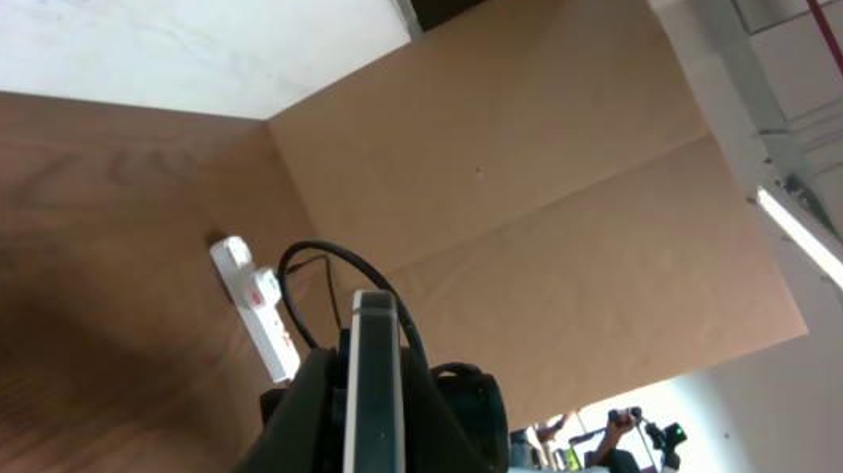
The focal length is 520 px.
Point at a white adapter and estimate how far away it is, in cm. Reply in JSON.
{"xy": [251, 281], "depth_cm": 67.8}
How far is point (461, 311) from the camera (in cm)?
105.6
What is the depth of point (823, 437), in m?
3.13
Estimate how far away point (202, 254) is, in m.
0.68
